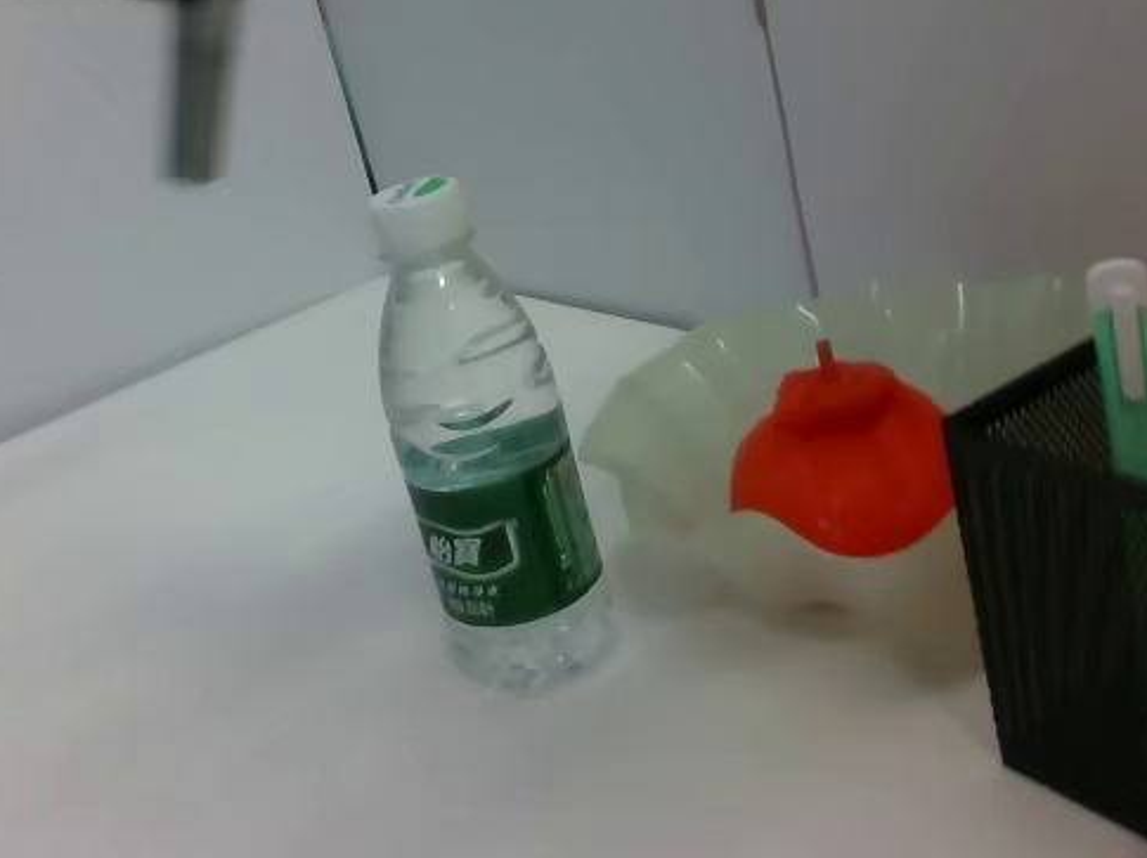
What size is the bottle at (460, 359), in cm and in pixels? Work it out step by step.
True size ≈ 18.3 cm
Edge pixels: (414, 181), (545, 686)
Apparent size = √((545 - 414)² + (686 - 181)²) = 522 px
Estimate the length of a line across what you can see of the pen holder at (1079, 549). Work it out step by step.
True size ≈ 11.9 cm
Edge pixels: (1071, 351), (1071, 797)
Apparent size = 797 - 351 = 446 px
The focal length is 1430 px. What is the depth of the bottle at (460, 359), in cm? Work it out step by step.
Distance from the camera = focal length · true size / apparent size = 1430 · 18.3 / 522 = 50.1 cm
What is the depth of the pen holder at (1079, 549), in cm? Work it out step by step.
Distance from the camera = focal length · true size / apparent size = 1430 · 11.9 / 446 = 38.2 cm
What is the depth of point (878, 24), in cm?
59.8
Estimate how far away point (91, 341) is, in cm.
93.7
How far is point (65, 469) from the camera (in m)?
0.828
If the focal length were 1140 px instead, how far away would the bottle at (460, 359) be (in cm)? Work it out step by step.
Distance from the camera = focal length · true size / apparent size = 1140 · 18.3 / 522 = 40.0 cm
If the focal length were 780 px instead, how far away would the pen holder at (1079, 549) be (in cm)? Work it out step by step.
Distance from the camera = focal length · true size / apparent size = 780 · 11.9 / 446 = 20.8 cm
